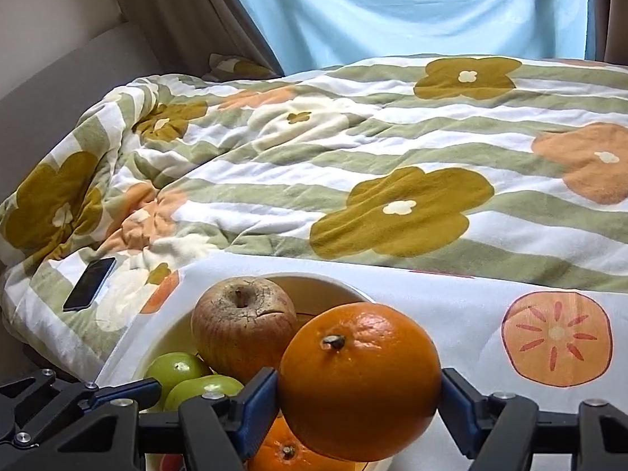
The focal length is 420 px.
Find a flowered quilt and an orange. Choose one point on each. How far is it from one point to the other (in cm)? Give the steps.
Flowered quilt: at (551, 173), depth ≈ 66.1 cm
Orange: at (360, 373), depth ≈ 11.8 cm
Gap in the image plane ≈ 40.0 cm
Depth gap = 66.1 - 11.8 = 54.3 cm
Straight-line distance = √(gap in the image plane² + depth gap²) = √(40.0² + 54.3²) = 67.4 cm
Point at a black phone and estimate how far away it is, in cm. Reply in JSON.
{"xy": [97, 272], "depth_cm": 76.9}
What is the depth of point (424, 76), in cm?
103.1
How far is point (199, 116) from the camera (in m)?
1.095
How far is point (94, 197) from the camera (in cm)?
83.4
